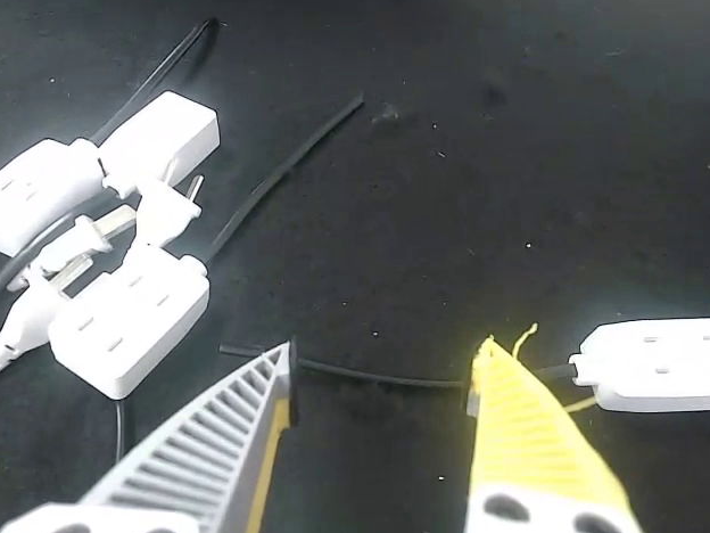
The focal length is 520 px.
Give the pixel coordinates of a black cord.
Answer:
(369, 375)

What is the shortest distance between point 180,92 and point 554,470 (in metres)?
0.251

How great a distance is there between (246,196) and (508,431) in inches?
6.67

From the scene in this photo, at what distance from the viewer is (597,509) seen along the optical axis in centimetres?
7.4

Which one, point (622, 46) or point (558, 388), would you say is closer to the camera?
point (558, 388)

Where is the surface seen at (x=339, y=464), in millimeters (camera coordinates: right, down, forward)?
(-5, 66, 175)

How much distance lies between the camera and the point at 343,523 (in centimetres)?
16.5

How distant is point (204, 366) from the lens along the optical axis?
188 mm

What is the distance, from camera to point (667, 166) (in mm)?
268

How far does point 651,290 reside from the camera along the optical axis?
0.225m

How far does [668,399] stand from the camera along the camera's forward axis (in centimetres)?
17.9

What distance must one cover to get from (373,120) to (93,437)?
0.191 metres

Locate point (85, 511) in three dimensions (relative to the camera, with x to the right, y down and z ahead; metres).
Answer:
(-0.037, 0.033, 0.070)

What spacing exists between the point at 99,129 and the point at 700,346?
27.1 cm

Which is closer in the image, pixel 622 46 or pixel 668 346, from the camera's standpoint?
pixel 668 346

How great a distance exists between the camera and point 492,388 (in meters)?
0.109

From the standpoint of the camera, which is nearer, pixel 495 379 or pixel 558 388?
pixel 495 379

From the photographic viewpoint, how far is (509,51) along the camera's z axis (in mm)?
311
